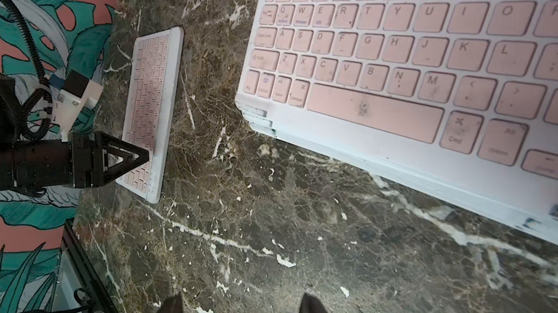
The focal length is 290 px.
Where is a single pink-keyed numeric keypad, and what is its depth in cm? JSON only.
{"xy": [149, 112], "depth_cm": 45.5}
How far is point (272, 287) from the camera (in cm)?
27.3
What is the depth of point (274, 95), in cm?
23.1
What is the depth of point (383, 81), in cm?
17.5
